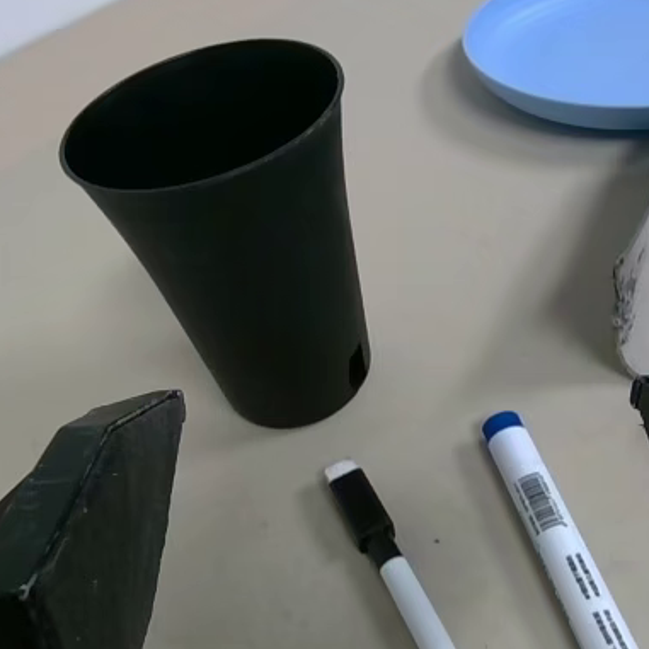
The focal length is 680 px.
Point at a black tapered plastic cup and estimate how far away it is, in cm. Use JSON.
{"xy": [181, 128], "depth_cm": 21.9}
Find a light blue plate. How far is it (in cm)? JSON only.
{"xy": [598, 43], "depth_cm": 37.9}
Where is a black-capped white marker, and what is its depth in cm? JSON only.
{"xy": [370, 525], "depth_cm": 20.7}
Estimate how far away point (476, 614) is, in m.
0.194
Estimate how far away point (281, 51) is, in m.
0.205
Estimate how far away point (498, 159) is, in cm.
32.9
